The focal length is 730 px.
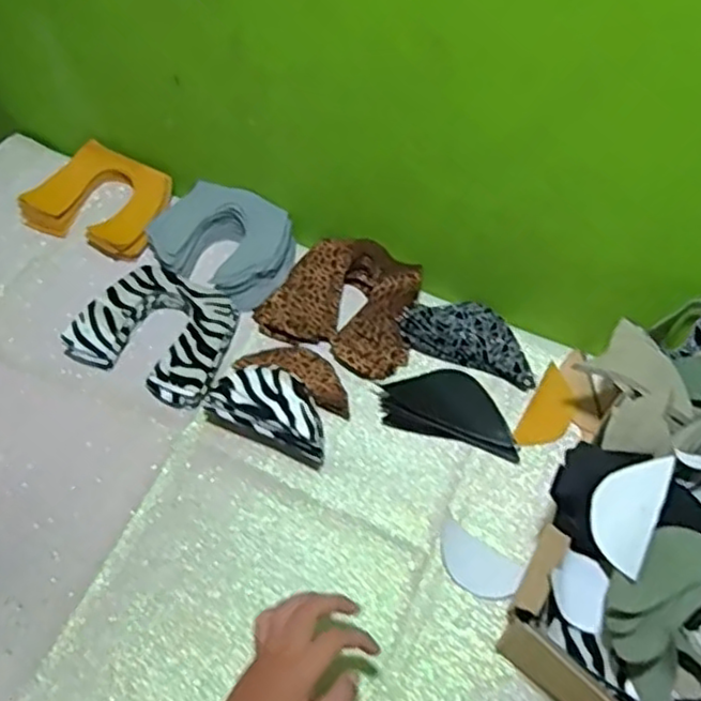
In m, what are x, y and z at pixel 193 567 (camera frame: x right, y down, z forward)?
(-0.139, 0.191, 0.640)

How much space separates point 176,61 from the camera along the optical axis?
735 millimetres

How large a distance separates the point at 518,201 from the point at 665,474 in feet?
0.954

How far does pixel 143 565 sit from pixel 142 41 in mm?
517

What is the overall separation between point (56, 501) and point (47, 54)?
510mm

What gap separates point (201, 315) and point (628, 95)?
0.443 m

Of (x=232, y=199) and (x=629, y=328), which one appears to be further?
(x=232, y=199)

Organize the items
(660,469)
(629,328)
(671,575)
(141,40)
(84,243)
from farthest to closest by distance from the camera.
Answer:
(84,243)
(141,40)
(629,328)
(660,469)
(671,575)

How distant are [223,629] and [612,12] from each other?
0.571 m

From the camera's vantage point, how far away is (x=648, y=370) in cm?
64.6

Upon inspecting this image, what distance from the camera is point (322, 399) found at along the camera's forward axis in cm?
72.9

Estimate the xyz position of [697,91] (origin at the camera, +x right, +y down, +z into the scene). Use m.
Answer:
(0.255, -0.190, 0.543)

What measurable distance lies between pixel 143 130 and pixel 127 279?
0.590 feet

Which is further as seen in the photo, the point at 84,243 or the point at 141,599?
the point at 84,243

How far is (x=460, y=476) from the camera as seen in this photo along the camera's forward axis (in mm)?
709

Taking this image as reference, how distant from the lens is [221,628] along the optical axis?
2.013 feet

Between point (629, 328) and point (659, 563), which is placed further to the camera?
point (629, 328)

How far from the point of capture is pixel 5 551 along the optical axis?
24.97 inches

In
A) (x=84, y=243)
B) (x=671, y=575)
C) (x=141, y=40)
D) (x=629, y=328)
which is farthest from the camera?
(x=84, y=243)

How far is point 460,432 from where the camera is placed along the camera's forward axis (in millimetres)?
731

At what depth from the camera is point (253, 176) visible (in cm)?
82.7

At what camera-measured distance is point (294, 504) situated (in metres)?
0.677

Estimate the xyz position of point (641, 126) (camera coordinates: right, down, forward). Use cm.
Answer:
(22.9, -17.6, 58.1)
